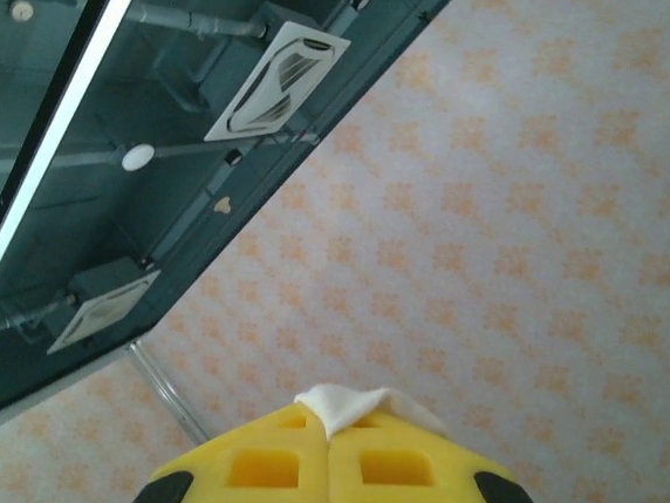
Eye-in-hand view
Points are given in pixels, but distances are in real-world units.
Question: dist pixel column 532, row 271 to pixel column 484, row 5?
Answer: approx 37.5 cm

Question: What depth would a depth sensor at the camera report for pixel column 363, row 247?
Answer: Depth: 77.3 cm.

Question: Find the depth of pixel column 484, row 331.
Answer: Approximately 72.8 cm.

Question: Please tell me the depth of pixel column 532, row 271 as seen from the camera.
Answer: About 67.4 cm.

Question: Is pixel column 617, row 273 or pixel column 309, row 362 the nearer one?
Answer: That's pixel column 617, row 273.

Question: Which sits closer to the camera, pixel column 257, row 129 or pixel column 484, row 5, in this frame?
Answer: Should be pixel column 484, row 5.

